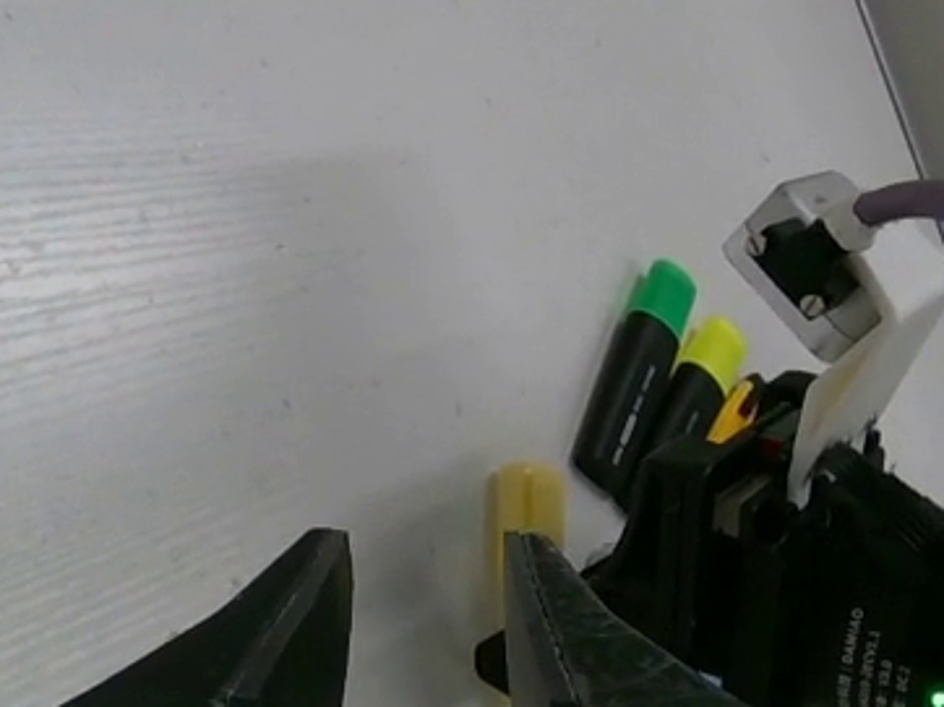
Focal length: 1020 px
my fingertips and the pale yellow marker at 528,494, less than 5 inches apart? no
